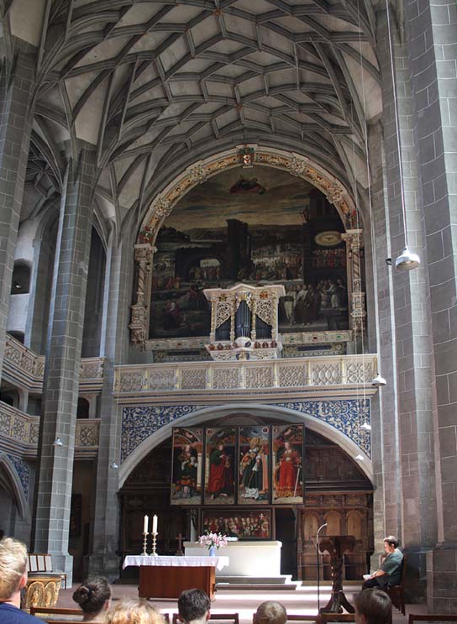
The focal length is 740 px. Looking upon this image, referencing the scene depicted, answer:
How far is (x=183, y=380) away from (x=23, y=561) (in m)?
19.1

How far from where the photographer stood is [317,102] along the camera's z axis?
2248 cm

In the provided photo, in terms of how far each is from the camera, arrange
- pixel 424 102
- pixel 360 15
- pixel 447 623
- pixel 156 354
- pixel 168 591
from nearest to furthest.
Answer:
pixel 447 623
pixel 424 102
pixel 168 591
pixel 360 15
pixel 156 354

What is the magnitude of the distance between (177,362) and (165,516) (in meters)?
4.68

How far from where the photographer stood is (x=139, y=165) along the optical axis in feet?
81.0

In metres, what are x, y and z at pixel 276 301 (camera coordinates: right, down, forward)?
(1.45, -0.30, 22.14)

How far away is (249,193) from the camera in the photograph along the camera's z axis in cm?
2522

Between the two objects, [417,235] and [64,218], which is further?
[64,218]

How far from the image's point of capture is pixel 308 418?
20.7 meters

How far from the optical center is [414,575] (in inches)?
461

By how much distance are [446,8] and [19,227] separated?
19.2 meters

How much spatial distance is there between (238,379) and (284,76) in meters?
9.21

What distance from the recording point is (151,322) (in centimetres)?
2402

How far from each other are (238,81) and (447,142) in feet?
47.8

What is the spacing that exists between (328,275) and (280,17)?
783 cm

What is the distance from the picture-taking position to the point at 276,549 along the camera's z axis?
60.3 ft

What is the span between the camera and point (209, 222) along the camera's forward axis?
82.1 feet

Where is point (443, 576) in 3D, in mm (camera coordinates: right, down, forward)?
(2281, 2812, 7811)

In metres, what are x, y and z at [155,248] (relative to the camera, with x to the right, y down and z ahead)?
(-2.45, -2.15, 24.82)

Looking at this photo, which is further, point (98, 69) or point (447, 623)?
point (98, 69)

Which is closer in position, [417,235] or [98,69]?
[417,235]

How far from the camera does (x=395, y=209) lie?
1312cm

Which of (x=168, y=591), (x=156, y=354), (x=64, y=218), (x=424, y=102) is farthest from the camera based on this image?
(x=156, y=354)
